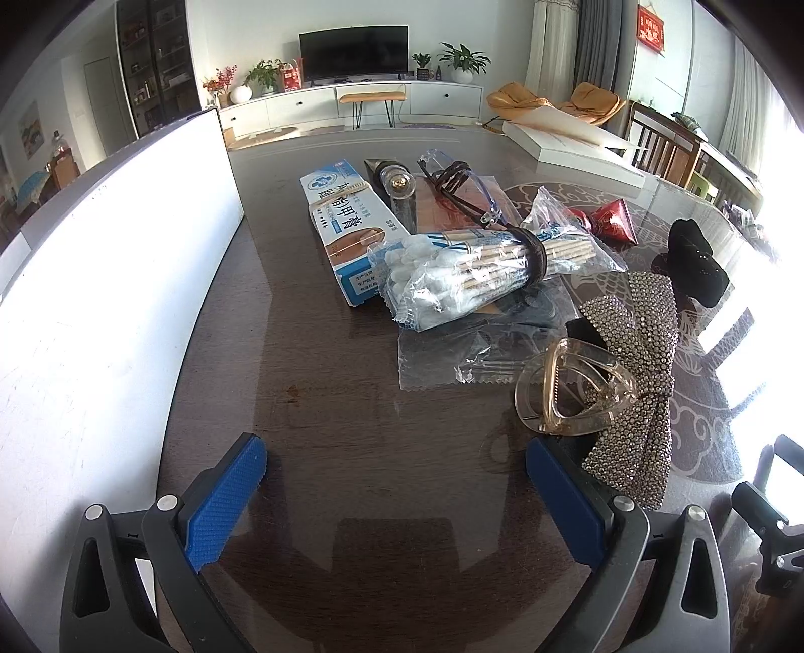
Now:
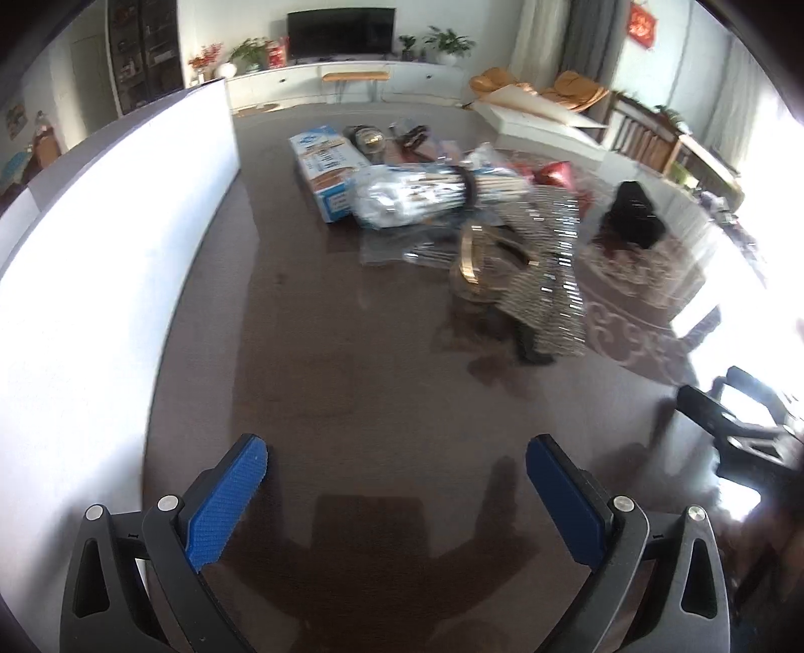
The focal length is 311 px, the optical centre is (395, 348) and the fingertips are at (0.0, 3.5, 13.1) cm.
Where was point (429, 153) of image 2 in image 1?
[471, 199]
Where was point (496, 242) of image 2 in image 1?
[581, 363]
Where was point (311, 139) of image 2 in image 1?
[326, 181]
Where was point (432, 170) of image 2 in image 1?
[489, 240]
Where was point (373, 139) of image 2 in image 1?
[401, 181]
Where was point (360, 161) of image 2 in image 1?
[389, 219]
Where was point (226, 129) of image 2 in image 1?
[225, 169]
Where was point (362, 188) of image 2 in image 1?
[396, 268]
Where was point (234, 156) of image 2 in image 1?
[236, 201]
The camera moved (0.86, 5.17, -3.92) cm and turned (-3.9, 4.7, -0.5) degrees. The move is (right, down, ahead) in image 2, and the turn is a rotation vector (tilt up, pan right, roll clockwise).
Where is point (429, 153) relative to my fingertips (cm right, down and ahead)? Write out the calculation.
In image 1: (471, 199)
Lens distortion: too large to triangulate
Estimated depth: about 23.1 cm
Right of the camera: about 3.0 cm
Down from the camera: about -17.0 cm
Offset = (right, down, depth) - fingertips = (3.0, -17.0, 23.1) - (0.0, 3.5, 13.1) = (3.0, -20.5, 10.0) cm
If I closed now, would that point be between the fingertips? no
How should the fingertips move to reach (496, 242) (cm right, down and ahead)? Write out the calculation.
In image 1: (581, 363)
Lens distortion: too large to triangulate
Estimated depth: about 13.6 cm
Right of the camera: about 4.8 cm
Down from the camera: about -5.0 cm
Offset = (right, down, depth) - fingertips = (4.8, -5.0, 13.6) - (0.0, 3.5, 13.1) = (4.8, -8.5, 0.5) cm
If I closed now, would that point be between the fingertips? no
